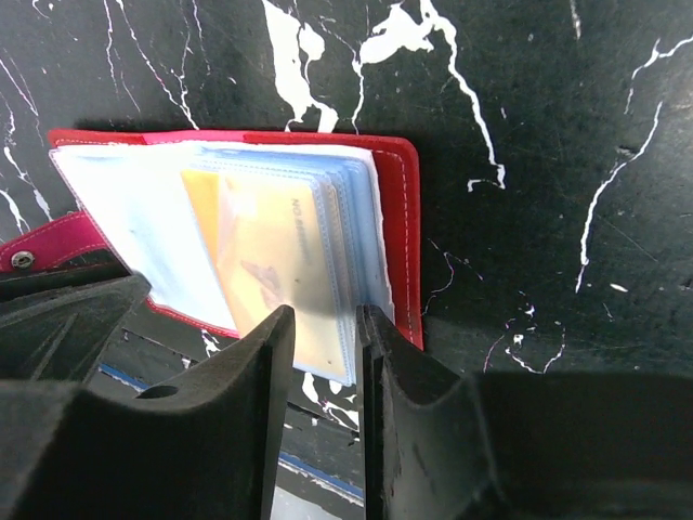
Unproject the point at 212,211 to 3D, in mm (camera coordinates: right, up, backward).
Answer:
(-47, 18, -148)

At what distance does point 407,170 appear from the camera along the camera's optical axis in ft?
0.40

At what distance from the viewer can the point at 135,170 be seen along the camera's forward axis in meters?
0.16

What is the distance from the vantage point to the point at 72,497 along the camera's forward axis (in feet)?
0.10

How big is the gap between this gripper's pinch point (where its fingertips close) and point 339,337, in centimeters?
1.4

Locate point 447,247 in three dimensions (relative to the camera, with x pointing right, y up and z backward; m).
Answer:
(0.031, 0.005, -0.133)

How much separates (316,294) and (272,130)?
0.184 feet

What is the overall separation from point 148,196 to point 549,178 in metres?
0.14

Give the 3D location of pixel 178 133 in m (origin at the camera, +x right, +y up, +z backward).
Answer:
(-0.061, 0.047, -0.152)

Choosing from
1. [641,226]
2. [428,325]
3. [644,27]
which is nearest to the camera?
[644,27]

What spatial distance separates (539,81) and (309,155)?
6.4 centimetres

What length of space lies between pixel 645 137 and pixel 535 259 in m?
0.04

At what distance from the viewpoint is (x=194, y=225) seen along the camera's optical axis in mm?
164

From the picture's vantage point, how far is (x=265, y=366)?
9.2cm

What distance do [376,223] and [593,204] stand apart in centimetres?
5.8

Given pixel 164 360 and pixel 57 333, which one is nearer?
pixel 57 333

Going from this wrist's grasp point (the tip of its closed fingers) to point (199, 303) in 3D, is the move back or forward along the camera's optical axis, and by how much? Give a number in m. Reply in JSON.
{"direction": "forward", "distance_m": 0.051}

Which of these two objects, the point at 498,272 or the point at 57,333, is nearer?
the point at 498,272

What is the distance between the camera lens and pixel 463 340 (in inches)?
6.06

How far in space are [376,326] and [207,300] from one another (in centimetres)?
10.7

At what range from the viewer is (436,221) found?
0.425 ft

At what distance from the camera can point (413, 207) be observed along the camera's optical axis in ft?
0.41

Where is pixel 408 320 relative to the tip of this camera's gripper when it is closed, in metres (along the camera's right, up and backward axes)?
(0.030, -0.003, -0.005)

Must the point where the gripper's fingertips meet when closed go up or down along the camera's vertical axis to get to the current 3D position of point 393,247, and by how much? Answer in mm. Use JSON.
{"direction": "up", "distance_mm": 22}

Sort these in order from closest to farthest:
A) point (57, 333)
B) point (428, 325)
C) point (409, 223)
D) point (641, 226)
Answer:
point (641, 226) → point (409, 223) → point (428, 325) → point (57, 333)

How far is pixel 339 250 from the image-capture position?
134 millimetres

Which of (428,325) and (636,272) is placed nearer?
(636,272)
